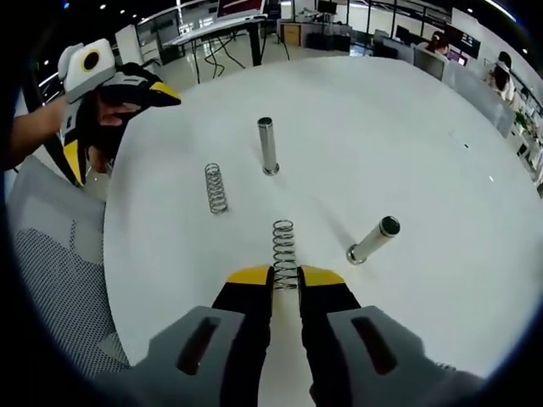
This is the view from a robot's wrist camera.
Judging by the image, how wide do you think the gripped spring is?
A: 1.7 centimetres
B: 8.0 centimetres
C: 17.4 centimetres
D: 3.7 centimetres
A: 1.7 centimetres
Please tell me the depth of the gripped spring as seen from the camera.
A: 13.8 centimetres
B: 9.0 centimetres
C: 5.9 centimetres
A: 13.8 centimetres
